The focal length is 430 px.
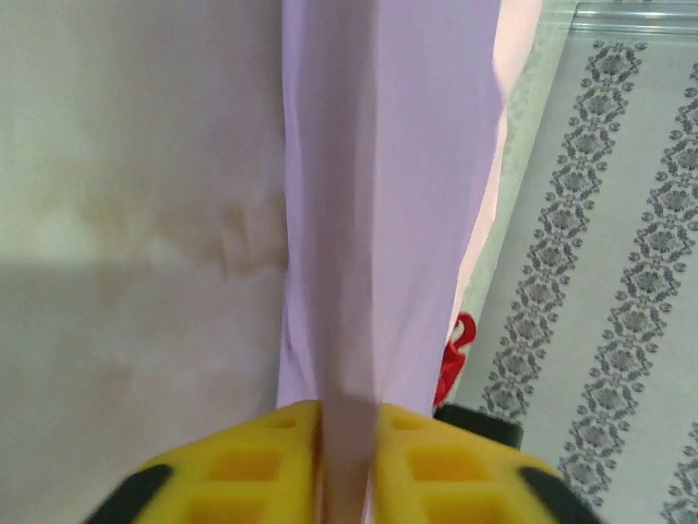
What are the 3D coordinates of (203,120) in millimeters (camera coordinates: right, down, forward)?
(-30, -32, 94)

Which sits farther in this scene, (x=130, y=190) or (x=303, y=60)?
(x=303, y=60)

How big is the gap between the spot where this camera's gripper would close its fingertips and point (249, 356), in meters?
0.052

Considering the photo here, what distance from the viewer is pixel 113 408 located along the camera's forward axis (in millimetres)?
95

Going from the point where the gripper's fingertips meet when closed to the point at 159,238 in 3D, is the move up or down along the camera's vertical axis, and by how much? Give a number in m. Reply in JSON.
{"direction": "up", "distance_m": 0.040}

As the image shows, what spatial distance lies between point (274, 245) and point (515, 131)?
1.381 ft

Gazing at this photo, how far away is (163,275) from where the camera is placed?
0.096 m

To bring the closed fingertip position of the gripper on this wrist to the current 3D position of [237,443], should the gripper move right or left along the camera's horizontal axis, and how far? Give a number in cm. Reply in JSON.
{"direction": "left", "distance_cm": 1.8}

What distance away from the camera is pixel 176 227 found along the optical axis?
9.6cm

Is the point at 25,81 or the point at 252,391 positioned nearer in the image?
the point at 25,81

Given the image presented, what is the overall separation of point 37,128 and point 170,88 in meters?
0.027

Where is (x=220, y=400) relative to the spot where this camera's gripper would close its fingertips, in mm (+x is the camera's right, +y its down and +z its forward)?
(-37, 6, 35)

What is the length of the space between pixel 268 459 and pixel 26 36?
75mm

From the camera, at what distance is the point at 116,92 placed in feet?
0.248

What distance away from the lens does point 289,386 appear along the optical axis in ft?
0.509

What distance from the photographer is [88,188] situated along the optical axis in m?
0.076

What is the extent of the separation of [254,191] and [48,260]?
0.177 feet

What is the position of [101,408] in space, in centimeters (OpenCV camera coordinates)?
(-5.2, 3.1, 9.2)

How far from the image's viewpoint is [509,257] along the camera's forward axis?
0.683m

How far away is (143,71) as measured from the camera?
79 millimetres

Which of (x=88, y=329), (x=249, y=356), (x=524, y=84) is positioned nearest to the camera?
(x=88, y=329)

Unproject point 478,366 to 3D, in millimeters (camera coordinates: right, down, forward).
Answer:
(222, 163, 697)

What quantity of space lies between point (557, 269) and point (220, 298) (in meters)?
0.651

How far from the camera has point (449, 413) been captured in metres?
0.522

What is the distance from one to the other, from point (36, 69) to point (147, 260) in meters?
0.040

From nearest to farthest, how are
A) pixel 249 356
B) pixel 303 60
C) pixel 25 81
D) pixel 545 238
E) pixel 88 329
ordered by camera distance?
pixel 25 81
pixel 88 329
pixel 303 60
pixel 249 356
pixel 545 238

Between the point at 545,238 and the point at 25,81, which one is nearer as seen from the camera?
the point at 25,81
